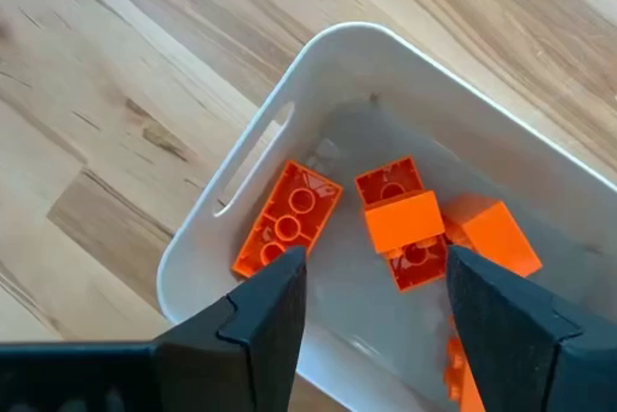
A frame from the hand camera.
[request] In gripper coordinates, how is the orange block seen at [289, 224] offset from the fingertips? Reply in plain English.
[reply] The TCP reaches the orange block seen at [289, 224] after a tool-frame translation of 39 mm to the left, 30 mm down and 91 mm forward.
